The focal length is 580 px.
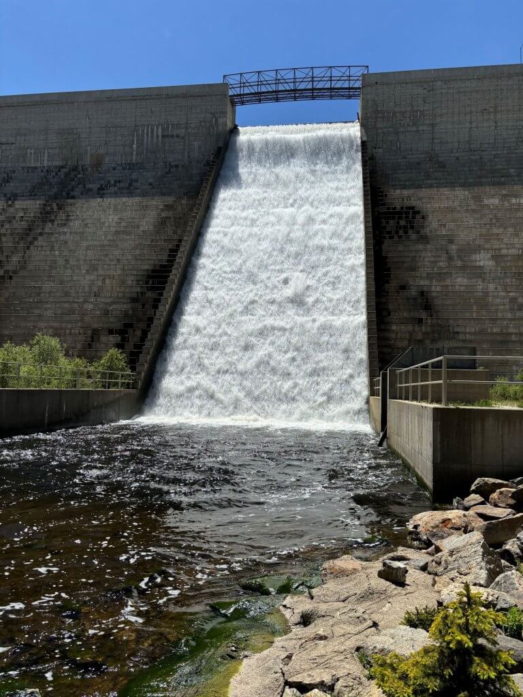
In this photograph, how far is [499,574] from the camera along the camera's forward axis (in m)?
4.08

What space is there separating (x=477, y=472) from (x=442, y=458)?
413 mm

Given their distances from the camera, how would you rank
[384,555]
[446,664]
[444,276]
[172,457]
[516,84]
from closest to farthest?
[446,664]
[384,555]
[172,457]
[444,276]
[516,84]

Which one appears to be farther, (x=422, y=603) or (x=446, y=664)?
(x=422, y=603)

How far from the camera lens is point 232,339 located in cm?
2011

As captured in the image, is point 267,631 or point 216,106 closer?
point 267,631

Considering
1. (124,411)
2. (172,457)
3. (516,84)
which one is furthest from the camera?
(516,84)

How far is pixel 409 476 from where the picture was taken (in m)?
8.95

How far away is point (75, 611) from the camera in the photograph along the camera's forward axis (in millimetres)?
3932

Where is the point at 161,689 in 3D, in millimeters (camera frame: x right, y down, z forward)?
(-523, 1785, 3037)

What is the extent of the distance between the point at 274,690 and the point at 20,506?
495 centimetres

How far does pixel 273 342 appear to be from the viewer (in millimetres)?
19859

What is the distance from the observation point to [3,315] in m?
22.4

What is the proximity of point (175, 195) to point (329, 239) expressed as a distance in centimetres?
818

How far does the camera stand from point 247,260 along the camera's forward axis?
2300 cm

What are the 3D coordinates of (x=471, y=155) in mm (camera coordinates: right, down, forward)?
(9229, -8481, 25469)

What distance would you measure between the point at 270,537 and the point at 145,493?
244 cm

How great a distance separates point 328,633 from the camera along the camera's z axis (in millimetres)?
3375

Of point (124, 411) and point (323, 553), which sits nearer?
point (323, 553)

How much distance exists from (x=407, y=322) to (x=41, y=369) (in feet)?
38.7

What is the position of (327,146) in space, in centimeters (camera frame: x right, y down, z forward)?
(316, -970, 2786)

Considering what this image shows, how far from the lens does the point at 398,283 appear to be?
2103cm

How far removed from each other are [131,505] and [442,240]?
720 inches
